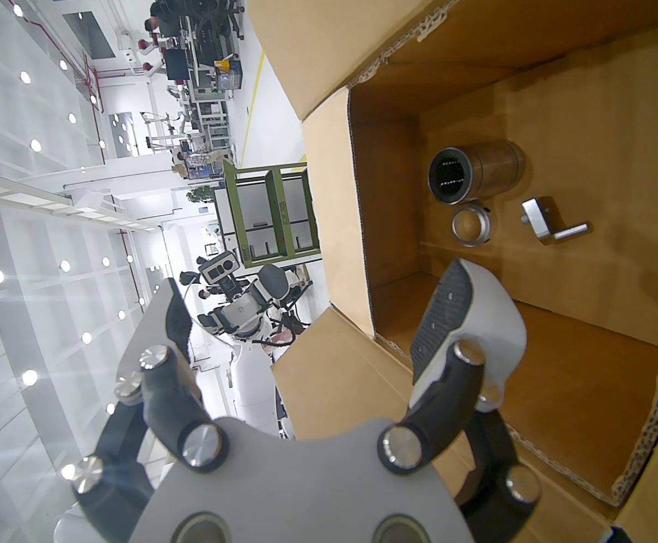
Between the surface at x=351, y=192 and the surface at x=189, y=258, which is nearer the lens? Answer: The surface at x=351, y=192
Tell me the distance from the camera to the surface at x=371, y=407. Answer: Approximately 0.23m
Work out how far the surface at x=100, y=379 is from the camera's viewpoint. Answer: Approximately 4.23m
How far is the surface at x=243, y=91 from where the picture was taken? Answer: Approximately 3.34m
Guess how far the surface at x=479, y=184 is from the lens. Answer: Approximately 0.22m
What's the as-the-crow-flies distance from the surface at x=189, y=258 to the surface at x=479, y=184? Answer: Approximately 6.48m
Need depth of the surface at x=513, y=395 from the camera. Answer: Approximately 0.18m
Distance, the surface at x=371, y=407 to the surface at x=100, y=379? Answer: Approximately 5.99m
